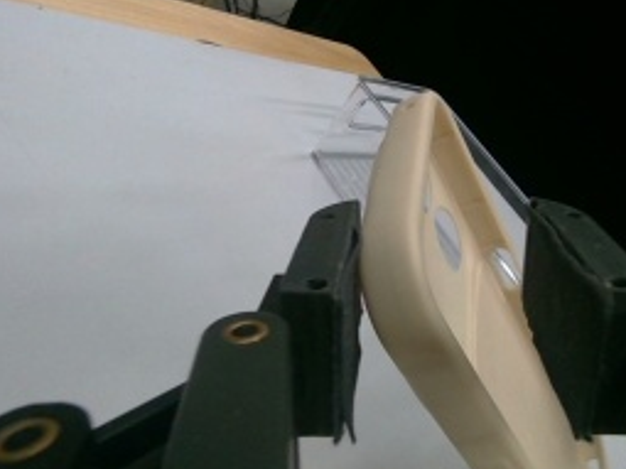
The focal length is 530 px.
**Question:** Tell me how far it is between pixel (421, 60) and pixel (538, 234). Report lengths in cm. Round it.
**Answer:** 138 cm

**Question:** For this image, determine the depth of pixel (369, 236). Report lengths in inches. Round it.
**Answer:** 4 in

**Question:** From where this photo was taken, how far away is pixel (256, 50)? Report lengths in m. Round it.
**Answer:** 0.52 m

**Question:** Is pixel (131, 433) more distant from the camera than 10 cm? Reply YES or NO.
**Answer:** NO

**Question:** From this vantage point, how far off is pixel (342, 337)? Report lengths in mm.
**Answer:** 76 mm

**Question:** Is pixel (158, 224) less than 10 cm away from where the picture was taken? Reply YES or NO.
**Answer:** NO

